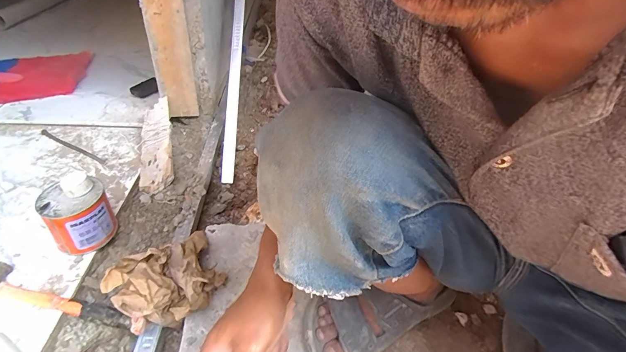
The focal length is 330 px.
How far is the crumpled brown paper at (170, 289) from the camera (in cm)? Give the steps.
Endpoints: (101, 291), (206, 238)
Actual size ≈ 17.6 cm
Apparent size = √((206 − 101)² + (291 − 238)²) = 118 px
Depth = focal length × actual size / apparent size = 330 × 17.6 / 118 = 49.2 cm
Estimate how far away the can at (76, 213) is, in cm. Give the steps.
Endpoints: (60, 178), (101, 248)
Actual size ≈ 13.5 cm
Apparent size = √((101 − 60)² + (248 − 178)²) = 81 px
Depth = focal length × actual size / apparent size = 330 × 13.5 / 81 = 55.0 cm
